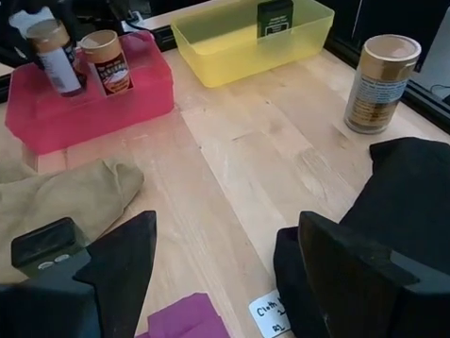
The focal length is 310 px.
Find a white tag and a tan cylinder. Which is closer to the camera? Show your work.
White tag: pixel (267, 310), depth: about 28.7 cm
Tan cylinder: pixel (391, 53), depth: about 34.5 cm
Compare the depths: 28.7 < 34.5
Closer: white tag
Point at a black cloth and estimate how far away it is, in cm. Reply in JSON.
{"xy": [425, 210], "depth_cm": 29.0}
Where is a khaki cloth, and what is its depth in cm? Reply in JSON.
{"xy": [87, 193], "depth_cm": 36.6}
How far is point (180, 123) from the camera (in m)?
0.485
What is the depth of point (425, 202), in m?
0.294
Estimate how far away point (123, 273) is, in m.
0.072
